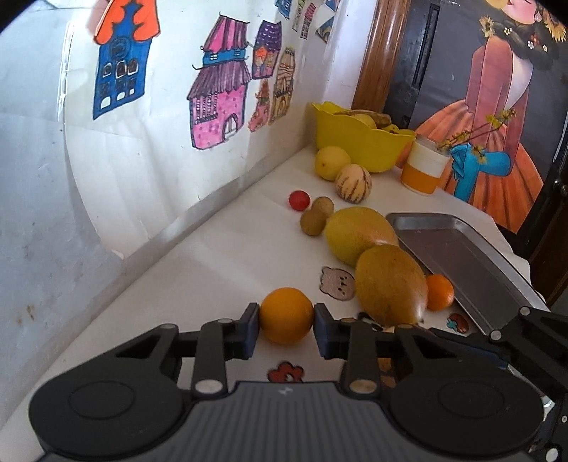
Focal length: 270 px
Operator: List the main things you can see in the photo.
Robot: Assorted fruit, a container, a dark round dish, painted pictures, black gripper
Operator: please estimate depth for the white table near (x=199, y=270)
Tell me briefly.
Robot: Approximately 194 mm.
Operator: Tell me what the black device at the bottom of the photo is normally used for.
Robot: It is a gripper, used for grasping and picking up objects.
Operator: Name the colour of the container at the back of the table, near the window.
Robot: The container at the back is yellow.
Operator: Would you say the yellow bowl near (x=355, y=142) or the orange near (x=287, y=316) is farther from the camera? Answer in a sentence.
Robot: The yellow bowl is further.
